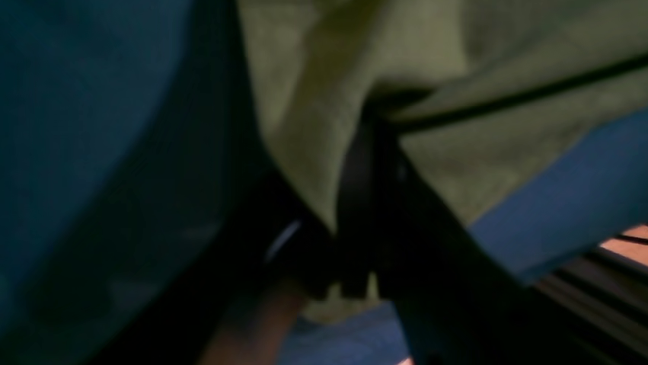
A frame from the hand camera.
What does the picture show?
A dim, blurry close-up of crumpled olive-tan cloth over a dark blue surface, with dark shapes at the bottom that may be part of a gripper.
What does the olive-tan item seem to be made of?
Soft fabric
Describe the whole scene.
A folded olive-tan cloth runs from the top of the view down towards the middle and off to the right, with deep shadows in its folds. Behind it is a dark blue surface, and a patch of orange-brown shows at the lower right. The image is dark and blurred, and the dark shapes near the bottom are hard to make out.
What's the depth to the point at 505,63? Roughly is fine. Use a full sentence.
Relative to the camera, the point at 505,63 sits at a depth of 13 cm.
